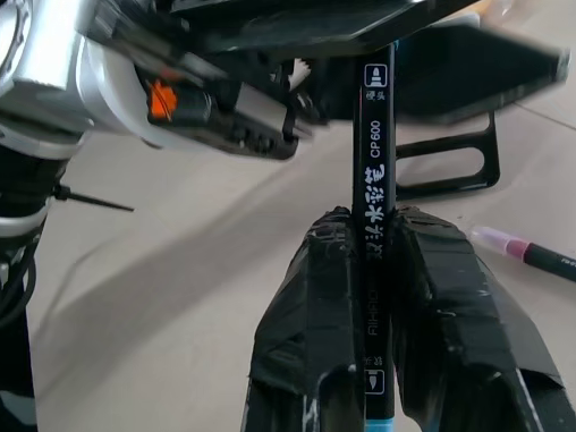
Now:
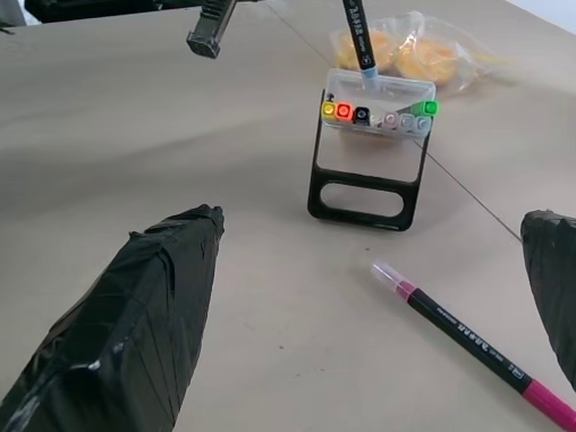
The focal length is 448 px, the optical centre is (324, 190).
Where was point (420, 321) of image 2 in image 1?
[545, 279]
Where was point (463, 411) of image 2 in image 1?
out of view
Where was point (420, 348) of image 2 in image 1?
[556, 309]
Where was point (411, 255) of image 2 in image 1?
[510, 209]
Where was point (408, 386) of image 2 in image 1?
[557, 355]
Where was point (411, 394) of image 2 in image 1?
[563, 364]
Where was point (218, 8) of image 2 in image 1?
moved
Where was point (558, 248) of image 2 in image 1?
on the gripper
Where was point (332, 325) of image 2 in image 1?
hidden
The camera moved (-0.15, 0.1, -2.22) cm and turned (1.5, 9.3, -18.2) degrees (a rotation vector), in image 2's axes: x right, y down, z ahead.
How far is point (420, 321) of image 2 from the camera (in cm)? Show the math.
Same point in image 1: (545, 279)
Lens distortion: small
Without the rotation = (545, 279) rotated by (-1.5, -9.3, 18.2) degrees = (425, 336)
Parallax in y = 336 - 321 = 15 px
Pixels from centre = 336 - 190 = 146 px
Depth = (focal length · move down - pixels from centre · move ahead) / parallax = (448 · 0.1 - 146 · (-2.22)) / 15 = (44.8 - (-324.12)) / 15 = 368.92 / 15 = 24.6 cm
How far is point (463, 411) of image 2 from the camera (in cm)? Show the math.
Same point in image 1: out of view, so can't triangulate
Depth ≈ 21.1 cm
